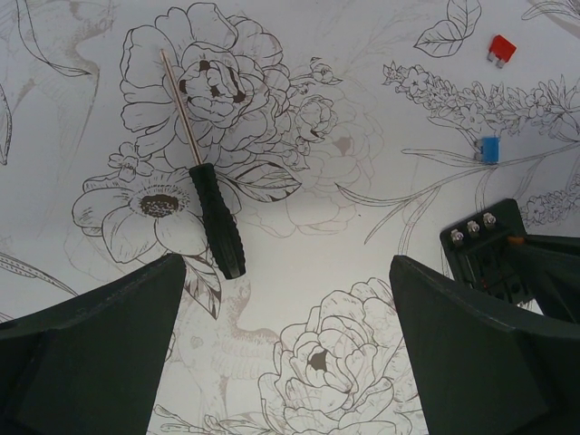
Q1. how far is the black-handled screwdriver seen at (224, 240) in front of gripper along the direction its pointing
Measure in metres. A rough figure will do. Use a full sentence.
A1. The remaining forward travel before the fingers are even with the black-handled screwdriver is 0.05 m.

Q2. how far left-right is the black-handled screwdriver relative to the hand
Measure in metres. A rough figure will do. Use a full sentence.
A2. Centering the tool tip on the black-handled screwdriver calls for a sideways translation of 0.03 m to the left.

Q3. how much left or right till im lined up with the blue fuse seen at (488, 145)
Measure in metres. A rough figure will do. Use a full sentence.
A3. The lateral shift required before the jaws line up with the blue fuse seen at (488, 145) is 0.16 m to the right.

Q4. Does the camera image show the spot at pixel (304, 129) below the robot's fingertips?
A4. No.

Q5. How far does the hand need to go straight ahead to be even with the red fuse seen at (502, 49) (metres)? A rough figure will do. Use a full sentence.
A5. Ignoring sideways offset, the red fuse seen at (502, 49) is ahead of the fingertips along the gripper's axis by 0.19 m.

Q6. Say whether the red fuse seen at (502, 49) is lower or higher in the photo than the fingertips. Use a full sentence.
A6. In the photo, the red fuse seen at (502, 49) appears higher than the fingertips.

